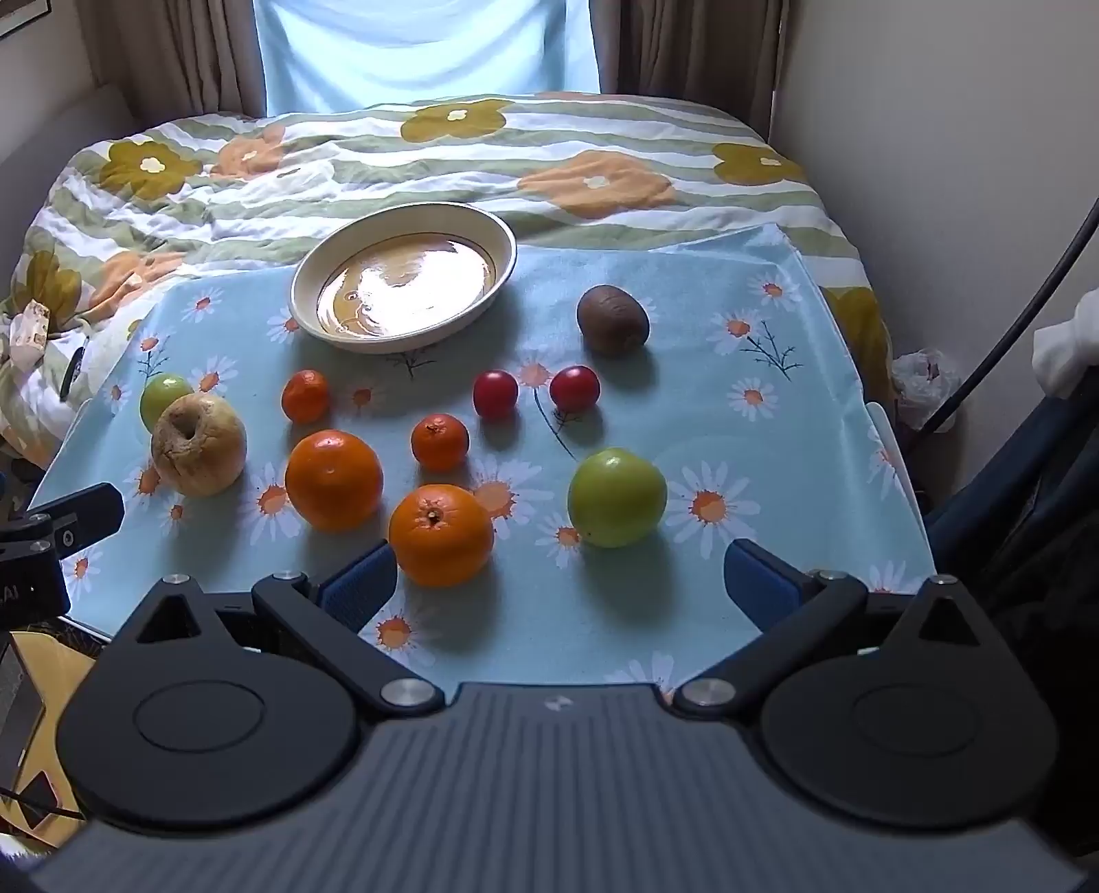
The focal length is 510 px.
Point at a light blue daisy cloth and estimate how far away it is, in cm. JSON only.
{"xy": [742, 395], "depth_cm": 35.8}
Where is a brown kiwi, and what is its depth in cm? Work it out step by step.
Position in the image: (612, 321)
Opposite edges: (582, 334), (640, 305)
Size in the image = sqrt((640 - 582)^2 + (334 - 305)^2) = 65 px
Actual size: about 4.8 cm
Depth = focal length * actual size / size in the image = 510 * 4.8 / 65 = 37.7 cm
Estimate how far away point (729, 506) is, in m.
0.305
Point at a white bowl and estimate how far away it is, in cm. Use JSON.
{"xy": [421, 218], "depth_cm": 46.3}
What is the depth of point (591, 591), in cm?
27.5
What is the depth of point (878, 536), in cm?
26.8
